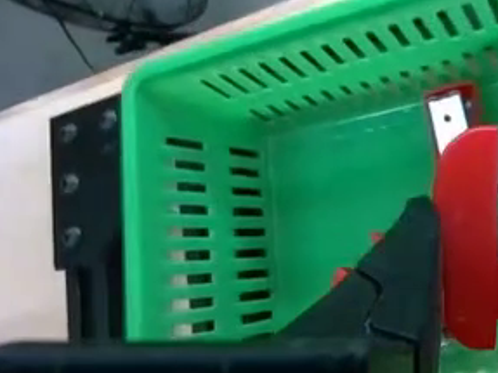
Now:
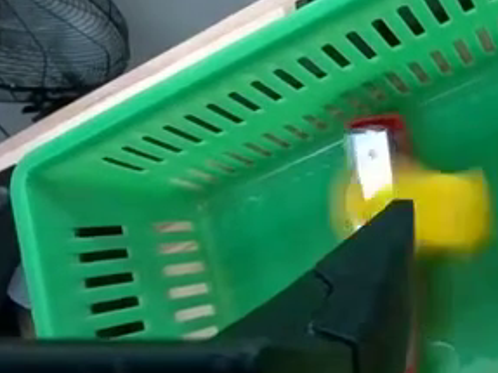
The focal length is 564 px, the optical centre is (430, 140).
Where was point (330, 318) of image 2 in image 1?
on the gripper
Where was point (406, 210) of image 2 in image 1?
on the gripper
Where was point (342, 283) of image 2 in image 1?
on the gripper
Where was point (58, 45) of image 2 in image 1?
out of view
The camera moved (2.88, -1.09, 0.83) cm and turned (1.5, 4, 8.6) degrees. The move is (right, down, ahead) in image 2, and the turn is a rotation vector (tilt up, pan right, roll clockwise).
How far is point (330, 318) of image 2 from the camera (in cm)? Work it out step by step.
Same point in image 1: it moves with the camera, so can't triangulate
Depth: about 6.3 cm
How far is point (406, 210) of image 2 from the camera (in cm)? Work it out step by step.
Same point in image 1: it moves with the camera, so can't triangulate
Depth: about 10.1 cm
